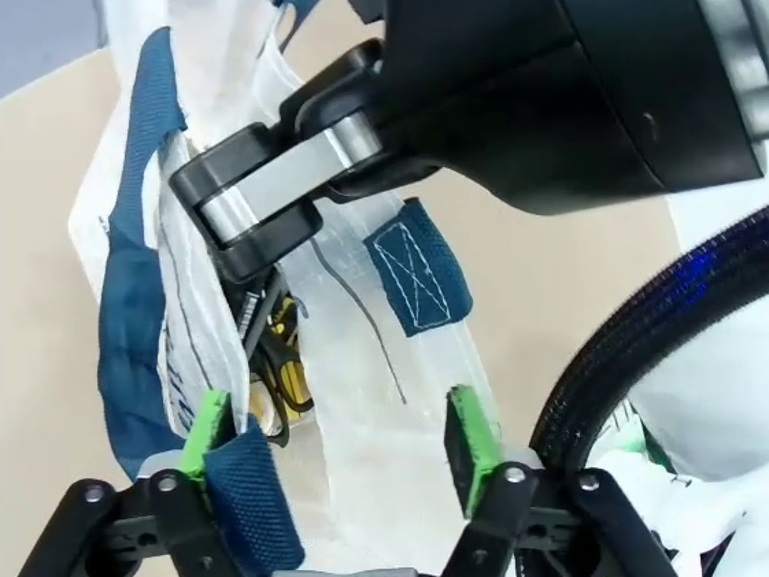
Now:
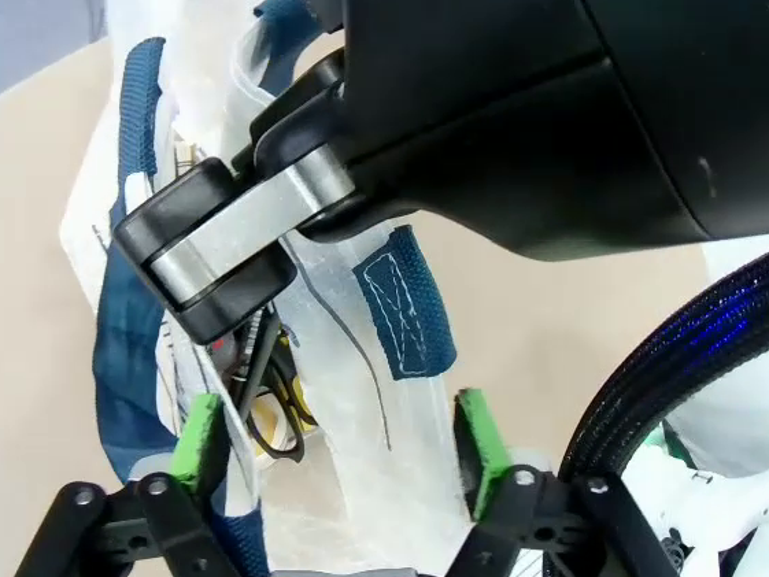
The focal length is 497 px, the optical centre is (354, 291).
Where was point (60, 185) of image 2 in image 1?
[70, 179]
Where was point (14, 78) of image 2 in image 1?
[17, 79]
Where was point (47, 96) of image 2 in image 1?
[59, 95]
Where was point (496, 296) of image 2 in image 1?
[478, 296]
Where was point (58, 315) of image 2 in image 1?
[63, 301]
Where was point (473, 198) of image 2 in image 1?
on the gripper
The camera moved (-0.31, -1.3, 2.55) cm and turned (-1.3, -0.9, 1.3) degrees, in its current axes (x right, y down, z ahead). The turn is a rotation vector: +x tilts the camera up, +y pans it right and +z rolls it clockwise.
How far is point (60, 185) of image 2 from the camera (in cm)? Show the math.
In image 1: (70, 179)
Lens distortion: too large to triangulate
Depth by eye ≈ 32.9 cm
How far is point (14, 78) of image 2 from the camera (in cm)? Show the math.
In image 1: (17, 79)
Lens distortion: too large to triangulate
Depth by eye ≈ 104.4 cm
